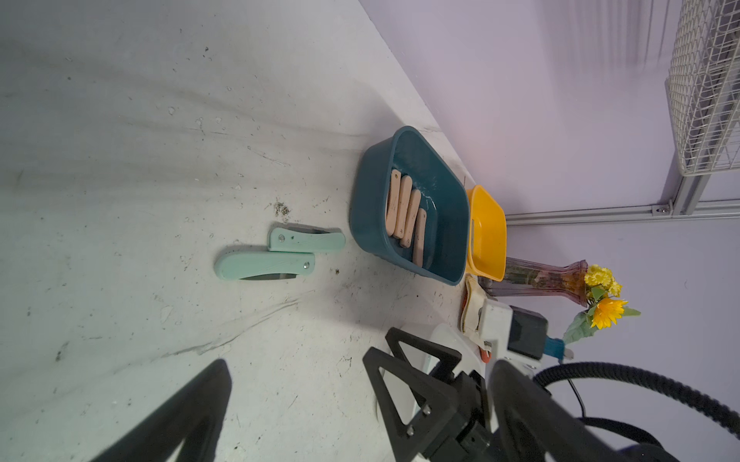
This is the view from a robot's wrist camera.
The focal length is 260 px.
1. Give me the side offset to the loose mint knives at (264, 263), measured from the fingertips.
Left 9.2 centimetres.
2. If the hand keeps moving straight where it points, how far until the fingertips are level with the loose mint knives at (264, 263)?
13.8 centimetres.
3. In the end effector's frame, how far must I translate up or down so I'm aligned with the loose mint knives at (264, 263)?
Down 4.8 centimetres.
